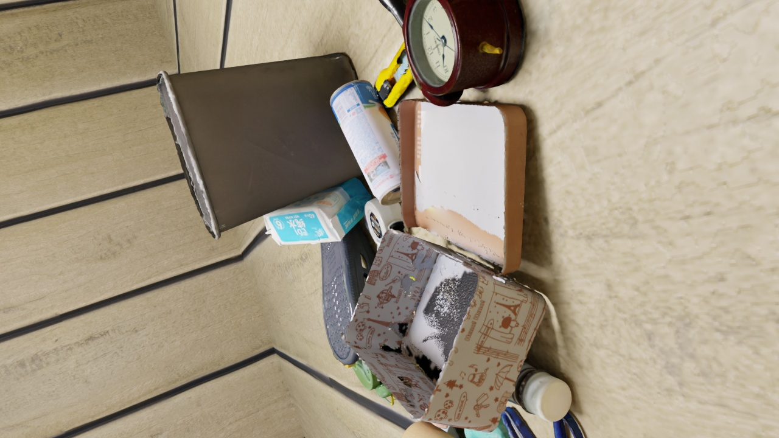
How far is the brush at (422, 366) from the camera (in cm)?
72.9
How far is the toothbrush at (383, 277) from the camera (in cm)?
79.6
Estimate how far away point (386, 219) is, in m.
0.671
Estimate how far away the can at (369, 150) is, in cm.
61.2
